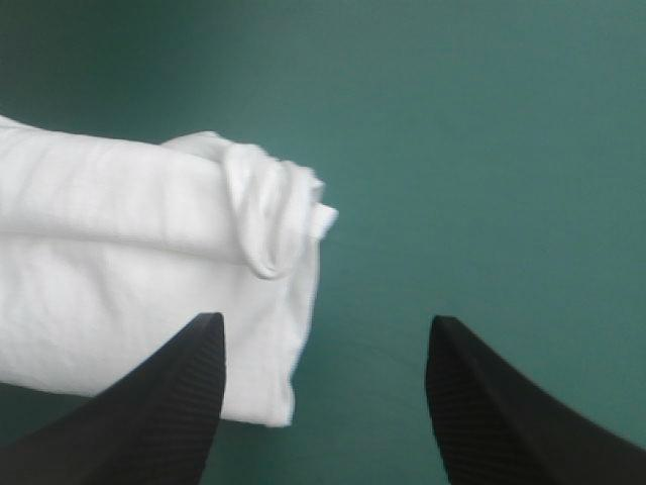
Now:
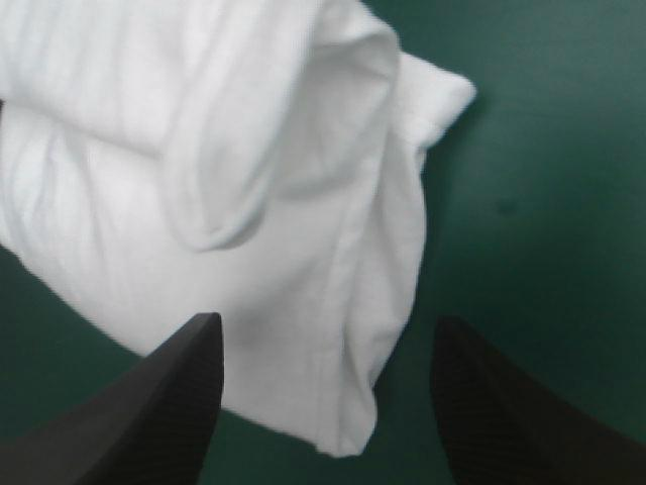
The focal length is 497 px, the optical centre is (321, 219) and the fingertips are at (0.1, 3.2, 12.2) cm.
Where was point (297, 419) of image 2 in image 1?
[256, 405]
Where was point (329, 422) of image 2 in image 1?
[276, 403]
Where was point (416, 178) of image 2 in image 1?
[315, 255]
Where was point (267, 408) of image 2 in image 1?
[239, 401]
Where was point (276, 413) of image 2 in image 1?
[244, 404]
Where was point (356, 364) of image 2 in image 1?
[282, 368]
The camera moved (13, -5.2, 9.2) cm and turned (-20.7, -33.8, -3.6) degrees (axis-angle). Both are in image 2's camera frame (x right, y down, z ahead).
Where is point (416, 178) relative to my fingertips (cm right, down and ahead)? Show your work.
Match in image 1: (315, 255)
Lens distortion: small
With the camera's turn undone = (315, 255) rotated by (20.7, 33.8, 3.6) degrees = (660, 65)
Shift in x = 660 - 416 = 244 px
Pixels from centre = 660 - 321 = 339 px
Depth = (focal length * move right - pixels from centre * move ahead) / shift = (497 * 13 - 339 * 9.2) / 244 = (6461 - 3118.8) / 244 = 3342.2 / 244 = 13.7 cm
Right of the camera = (x - centre x) * depth / focal length = (416 - 321) * 13.7 / 497 = 2.6 cm
Down from the camera = (y - centre y) * depth / focal length = (178 - 219) * 13.7 / 497 = -1.1 cm
Offset = (right, down, depth) - fingertips = (2.6, -1.1, 13.7) - (0.1, 3.2, 12.2) = (2.5, -4.3, 1.5) cm
Would the fingertips close on that exact spot? no
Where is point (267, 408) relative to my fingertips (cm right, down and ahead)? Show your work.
Match in image 1: (239, 401)
Lens distortion: small
With the camera's turn undone = (239, 401) rotated by (20.7, 33.8, 3.6) degrees = (539, 219)
Shift in x = 539 - 267 = 272 px
Pixels from centre = 539 - 321 = 218 px
Depth = (focal length * move right - pixels from centre * move ahead) / shift = (497 * 13 - 218 * 9.2) / 272 = (6461 - 2005.6) / 272 = 4455.4 / 272 = 16.4 cm
Right of the camera = (x - centre x) * depth / focal length = (267 - 321) * 16.4 / 497 = -1.8 cm
Down from the camera = (y - centre y) * depth / focal length = (408 - 219) * 16.4 / 497 = 6.2 cm
Offset = (right, down, depth) - fingertips = (-1.8, 6.2, 16.4) - (0.1, 3.2, 12.2) = (-1.9, 3.0, 4.2) cm
Would the fingertips close on that exact spot? no
